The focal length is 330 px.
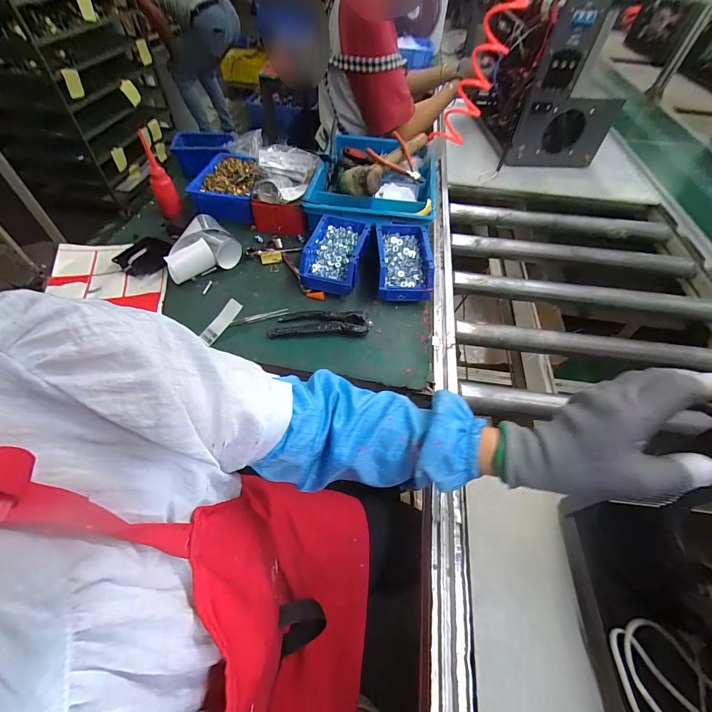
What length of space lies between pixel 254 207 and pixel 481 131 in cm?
104.2

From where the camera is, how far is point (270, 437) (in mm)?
281

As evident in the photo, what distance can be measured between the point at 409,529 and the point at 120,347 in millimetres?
556

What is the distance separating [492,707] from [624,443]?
0.30 meters

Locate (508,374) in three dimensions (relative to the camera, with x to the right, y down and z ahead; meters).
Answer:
(0.424, 0.050, 0.926)

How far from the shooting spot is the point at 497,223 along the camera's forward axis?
98.6 cm

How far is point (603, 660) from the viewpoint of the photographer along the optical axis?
0.35 m

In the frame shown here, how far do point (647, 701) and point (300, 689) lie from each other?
0.40m

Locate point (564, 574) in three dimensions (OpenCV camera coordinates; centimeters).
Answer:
(25.1, 26.3, 39.9)

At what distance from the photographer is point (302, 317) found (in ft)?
1.99

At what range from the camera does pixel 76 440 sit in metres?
0.17

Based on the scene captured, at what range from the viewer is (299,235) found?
74.7cm

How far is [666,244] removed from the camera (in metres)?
0.94

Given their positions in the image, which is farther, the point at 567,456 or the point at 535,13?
the point at 535,13

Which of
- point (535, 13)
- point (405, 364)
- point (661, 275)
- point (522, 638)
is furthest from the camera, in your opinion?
point (535, 13)

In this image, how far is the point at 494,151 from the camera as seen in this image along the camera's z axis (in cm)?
136.3

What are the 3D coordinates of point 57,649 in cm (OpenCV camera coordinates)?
(-12.0, 11.8, 13.3)

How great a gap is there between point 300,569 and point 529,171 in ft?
4.23

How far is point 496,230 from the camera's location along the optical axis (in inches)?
39.71

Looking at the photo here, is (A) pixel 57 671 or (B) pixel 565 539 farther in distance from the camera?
(B) pixel 565 539

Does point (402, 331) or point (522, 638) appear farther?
point (402, 331)

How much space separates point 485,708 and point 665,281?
3.430ft

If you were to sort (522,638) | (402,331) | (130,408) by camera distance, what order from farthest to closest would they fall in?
(402,331) > (522,638) > (130,408)
